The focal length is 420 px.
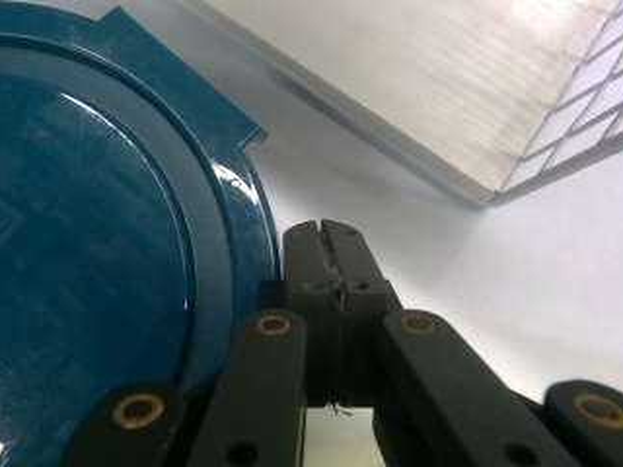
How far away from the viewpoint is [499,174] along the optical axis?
0.165m

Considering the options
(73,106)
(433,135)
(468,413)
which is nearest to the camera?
(468,413)

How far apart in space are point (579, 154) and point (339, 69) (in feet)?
0.290

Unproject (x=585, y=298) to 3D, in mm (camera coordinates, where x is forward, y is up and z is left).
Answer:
(176, -26, -109)

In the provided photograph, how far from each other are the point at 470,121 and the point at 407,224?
0.152 ft

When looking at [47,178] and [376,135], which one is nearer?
[47,178]

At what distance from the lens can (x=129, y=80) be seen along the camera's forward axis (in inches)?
4.05

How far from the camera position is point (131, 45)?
0.339 feet

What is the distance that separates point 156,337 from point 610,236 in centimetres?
18.1

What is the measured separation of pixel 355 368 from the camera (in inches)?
3.17

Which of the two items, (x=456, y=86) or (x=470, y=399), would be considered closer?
(x=470, y=399)

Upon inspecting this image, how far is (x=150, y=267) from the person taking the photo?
104mm

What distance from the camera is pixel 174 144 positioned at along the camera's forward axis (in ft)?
0.339

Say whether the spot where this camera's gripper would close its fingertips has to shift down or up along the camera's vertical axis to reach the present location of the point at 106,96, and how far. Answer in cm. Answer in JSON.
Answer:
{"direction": "up", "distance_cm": 4.1}

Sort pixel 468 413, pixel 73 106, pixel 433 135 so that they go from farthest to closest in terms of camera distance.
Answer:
pixel 433 135 → pixel 73 106 → pixel 468 413

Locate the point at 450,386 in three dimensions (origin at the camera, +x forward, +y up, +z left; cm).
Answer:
(5.8, -2.1, -1.9)

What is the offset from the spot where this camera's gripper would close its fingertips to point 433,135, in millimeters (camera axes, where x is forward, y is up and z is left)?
(53, 44, -45)

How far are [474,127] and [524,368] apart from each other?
3.77 inches

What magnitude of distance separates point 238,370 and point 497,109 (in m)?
0.154

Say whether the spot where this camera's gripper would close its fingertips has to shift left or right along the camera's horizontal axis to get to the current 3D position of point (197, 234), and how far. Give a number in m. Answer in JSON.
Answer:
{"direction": "left", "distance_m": 0.030}

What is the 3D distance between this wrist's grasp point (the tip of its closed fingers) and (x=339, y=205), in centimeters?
6.4

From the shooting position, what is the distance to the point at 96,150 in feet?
0.340

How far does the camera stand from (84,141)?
0.103 metres

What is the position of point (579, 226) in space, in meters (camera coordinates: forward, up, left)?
(0.181, 0.003, -0.110)

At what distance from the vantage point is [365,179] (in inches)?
6.93

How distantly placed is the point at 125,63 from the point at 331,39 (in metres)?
0.092

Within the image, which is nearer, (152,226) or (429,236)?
(152,226)
